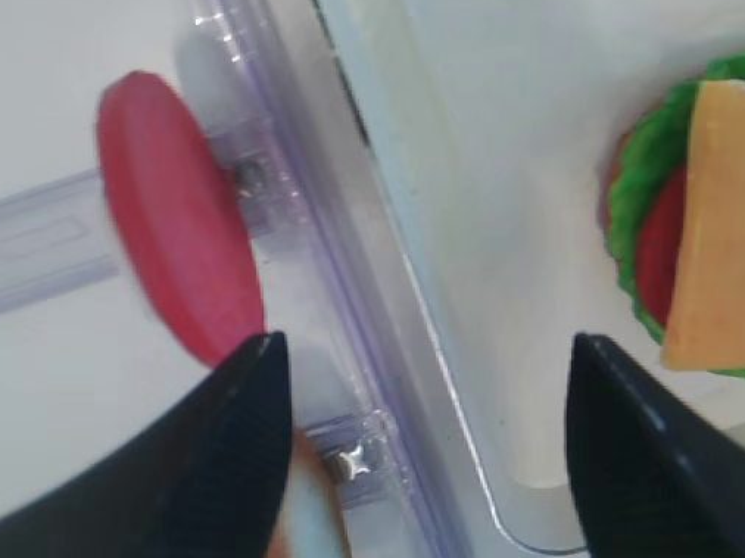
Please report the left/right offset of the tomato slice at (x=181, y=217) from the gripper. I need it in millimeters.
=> left 54 millimeters
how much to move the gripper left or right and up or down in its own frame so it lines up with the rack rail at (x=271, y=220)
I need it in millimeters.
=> left 51 millimeters / down 24 millimeters
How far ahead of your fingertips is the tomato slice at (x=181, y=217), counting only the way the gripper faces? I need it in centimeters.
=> ~4.5 centimeters
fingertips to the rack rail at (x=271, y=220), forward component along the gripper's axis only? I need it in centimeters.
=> ~11.8 centimeters
